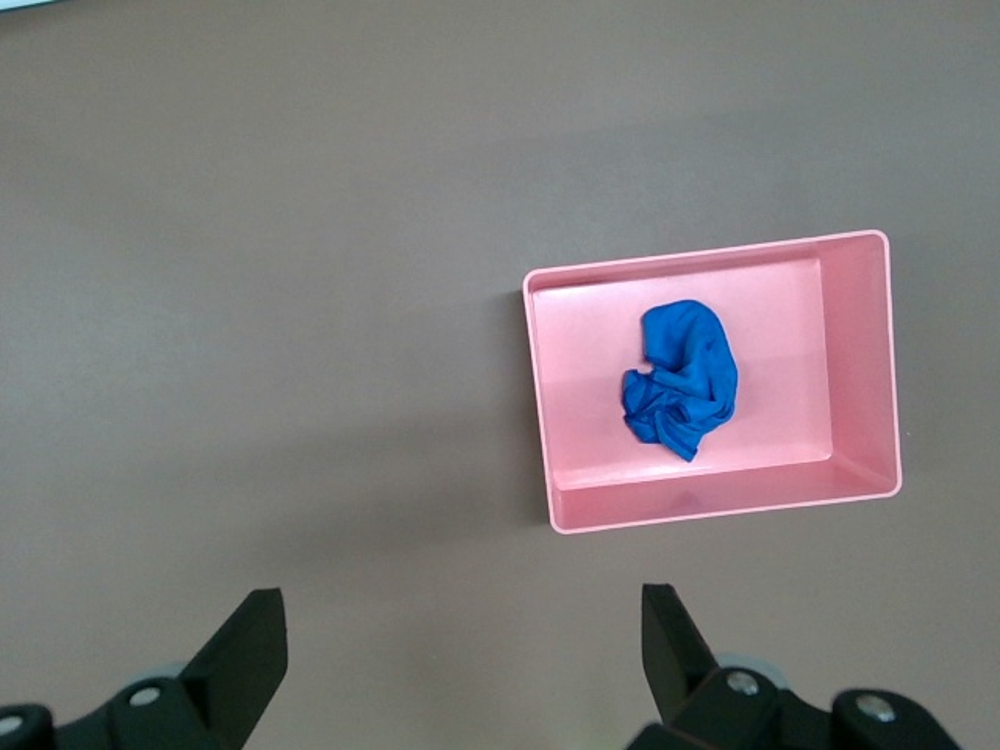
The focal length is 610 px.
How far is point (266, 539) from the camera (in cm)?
66.4
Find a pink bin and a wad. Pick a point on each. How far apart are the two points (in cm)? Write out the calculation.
Pink bin: pixel (860, 485), depth ≈ 58.3 cm
Wad: pixel (680, 380), depth ≈ 59.8 cm
Offset in the image plane ≈ 20.0 cm
Depth offset = 59.8 − 58.3 = 1.5 cm
Straight-line distance = √(offset in the image plane² + depth offset²) = √(20.0² + 1.5²) = 20.1 cm
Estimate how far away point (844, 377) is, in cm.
61.1
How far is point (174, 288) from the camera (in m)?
0.636
